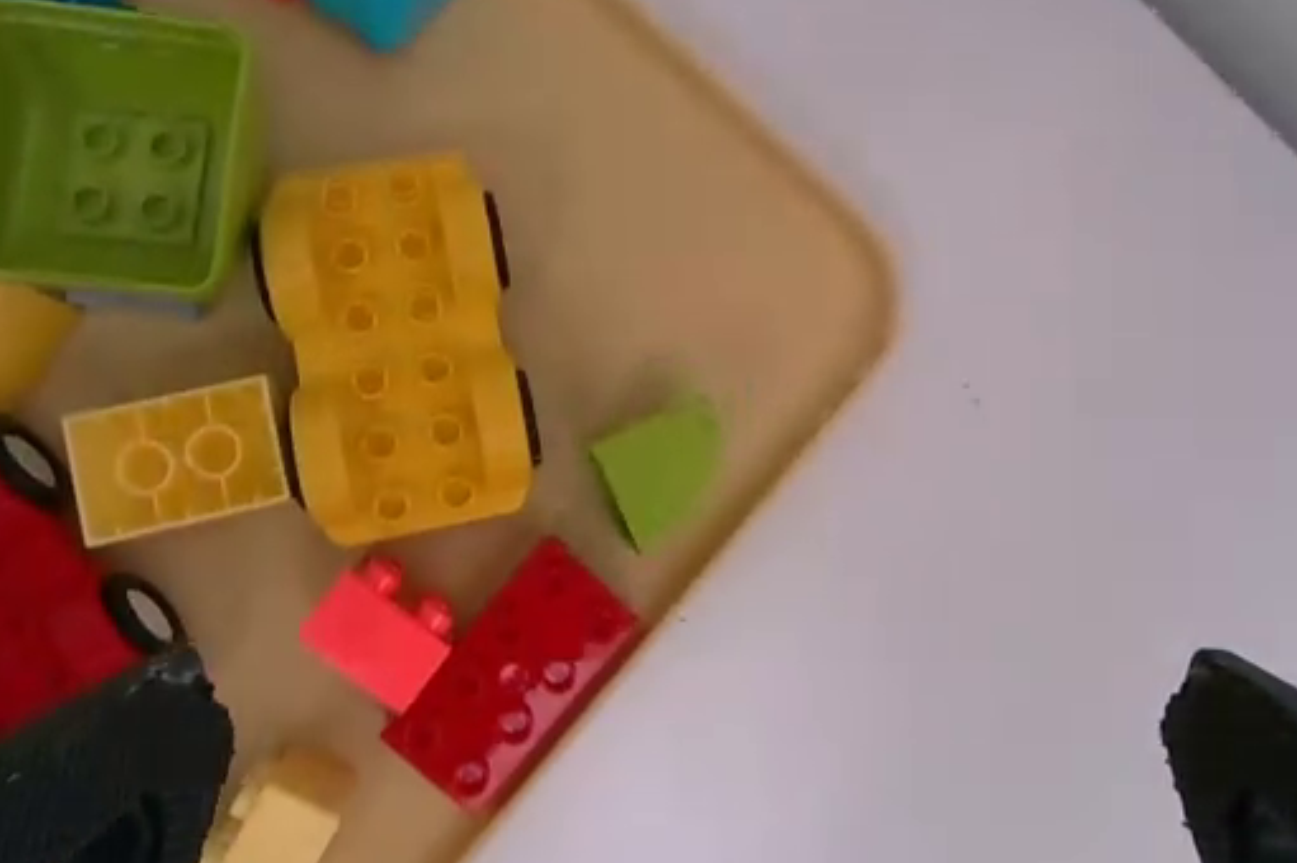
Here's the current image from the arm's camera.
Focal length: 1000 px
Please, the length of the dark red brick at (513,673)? Roughly 6 cm
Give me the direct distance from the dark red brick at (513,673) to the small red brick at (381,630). Roughly 4 cm
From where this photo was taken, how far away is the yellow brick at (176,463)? Roughly 24 cm
